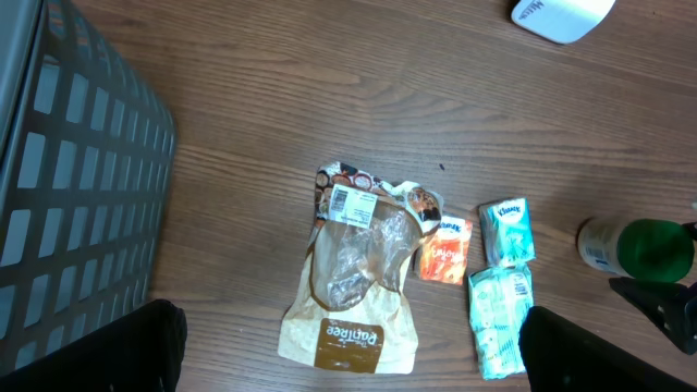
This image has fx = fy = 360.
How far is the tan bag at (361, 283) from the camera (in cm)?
39.4
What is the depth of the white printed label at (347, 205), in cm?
39.3
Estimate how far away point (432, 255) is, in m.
0.392
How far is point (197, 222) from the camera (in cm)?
39.6
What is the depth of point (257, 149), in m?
0.403
